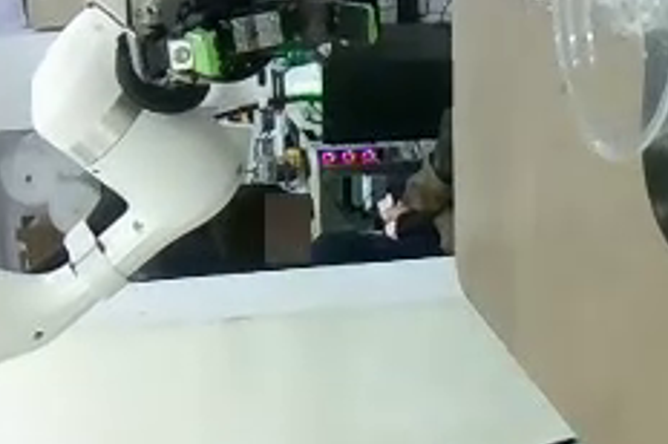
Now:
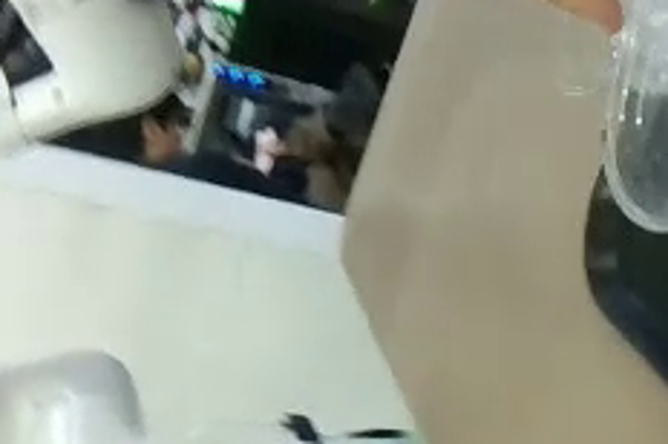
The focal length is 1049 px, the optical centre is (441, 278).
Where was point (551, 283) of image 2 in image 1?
[650, 251]
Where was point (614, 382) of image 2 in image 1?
out of view
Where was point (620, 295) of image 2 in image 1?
out of view
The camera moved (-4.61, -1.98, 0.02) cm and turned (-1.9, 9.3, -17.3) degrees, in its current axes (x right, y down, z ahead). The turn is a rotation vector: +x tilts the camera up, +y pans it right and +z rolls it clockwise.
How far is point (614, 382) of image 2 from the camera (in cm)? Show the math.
In image 1: out of view, so can't triangulate
Depth ~ 62.4 cm
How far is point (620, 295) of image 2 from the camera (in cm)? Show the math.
In image 1: out of view, so can't triangulate
Depth ~ 62.1 cm
